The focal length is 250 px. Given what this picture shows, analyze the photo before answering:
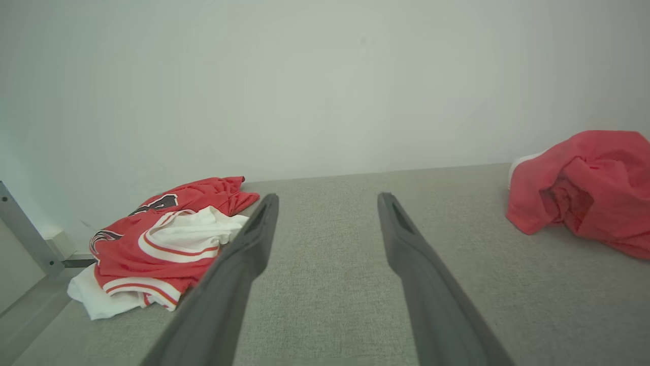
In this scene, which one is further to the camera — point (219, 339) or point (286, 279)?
point (286, 279)

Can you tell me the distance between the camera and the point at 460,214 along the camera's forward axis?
1.083ft

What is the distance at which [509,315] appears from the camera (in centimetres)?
21.1

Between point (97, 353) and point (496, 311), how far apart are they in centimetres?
37.1

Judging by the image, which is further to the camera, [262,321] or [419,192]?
[419,192]

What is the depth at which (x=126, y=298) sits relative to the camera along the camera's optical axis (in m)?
0.253

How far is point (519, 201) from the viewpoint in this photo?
304 millimetres

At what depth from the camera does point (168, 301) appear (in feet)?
0.798

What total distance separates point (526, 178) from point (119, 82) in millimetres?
825

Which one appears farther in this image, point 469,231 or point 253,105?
point 253,105

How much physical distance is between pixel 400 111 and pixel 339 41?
21.2 centimetres

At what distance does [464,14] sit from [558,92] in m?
0.313

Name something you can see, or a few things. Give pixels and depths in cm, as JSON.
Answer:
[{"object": "red garment", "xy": [584, 190], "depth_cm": 25.6}, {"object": "jerseys", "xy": [162, 242], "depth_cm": 26.7}]

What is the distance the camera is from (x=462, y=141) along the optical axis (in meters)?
0.633

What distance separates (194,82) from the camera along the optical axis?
56.5 cm

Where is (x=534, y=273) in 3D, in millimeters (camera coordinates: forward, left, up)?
(242, -211, -80)

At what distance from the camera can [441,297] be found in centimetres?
6.6

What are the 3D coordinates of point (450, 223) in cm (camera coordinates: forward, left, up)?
(31.6, -16.0, -3.7)
